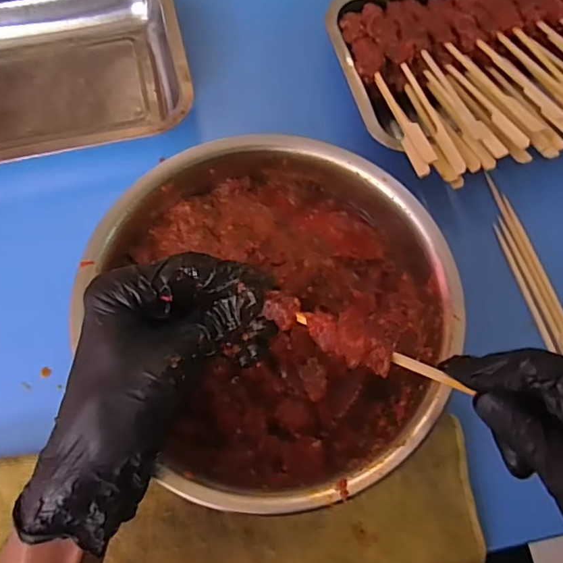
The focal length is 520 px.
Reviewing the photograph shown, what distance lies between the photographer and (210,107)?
1.624 ft

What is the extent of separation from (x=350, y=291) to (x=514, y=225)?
177 mm

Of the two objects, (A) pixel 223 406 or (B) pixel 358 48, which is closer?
(A) pixel 223 406

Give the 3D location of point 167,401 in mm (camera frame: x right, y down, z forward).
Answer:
(-54, 56, 247)

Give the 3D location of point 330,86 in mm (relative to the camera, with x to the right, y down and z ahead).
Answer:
(46, -187, 498)

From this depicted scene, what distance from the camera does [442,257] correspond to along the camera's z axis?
0.340m

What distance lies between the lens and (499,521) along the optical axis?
36.4cm

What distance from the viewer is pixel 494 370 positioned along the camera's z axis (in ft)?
0.769

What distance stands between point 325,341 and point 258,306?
38 mm

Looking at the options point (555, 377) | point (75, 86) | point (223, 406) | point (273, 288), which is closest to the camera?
point (555, 377)

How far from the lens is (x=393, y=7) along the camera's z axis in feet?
1.629

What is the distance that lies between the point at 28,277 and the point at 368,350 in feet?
1.260

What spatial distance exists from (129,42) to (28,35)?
0.342 feet

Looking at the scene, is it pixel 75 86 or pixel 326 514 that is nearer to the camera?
pixel 326 514

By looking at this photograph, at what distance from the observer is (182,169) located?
0.350 m

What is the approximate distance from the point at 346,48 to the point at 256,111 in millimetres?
100

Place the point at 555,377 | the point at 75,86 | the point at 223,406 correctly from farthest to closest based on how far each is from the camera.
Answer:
the point at 75,86
the point at 223,406
the point at 555,377

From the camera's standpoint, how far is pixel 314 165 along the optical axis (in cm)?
36.6

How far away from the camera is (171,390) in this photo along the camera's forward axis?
246 millimetres

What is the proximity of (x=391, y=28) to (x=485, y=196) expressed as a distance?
17.3 cm

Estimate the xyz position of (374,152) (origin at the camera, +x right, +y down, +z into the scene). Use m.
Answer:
(0.082, -0.115, 0.468)

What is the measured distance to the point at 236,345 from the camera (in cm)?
28.4

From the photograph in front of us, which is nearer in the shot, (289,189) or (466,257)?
(289,189)
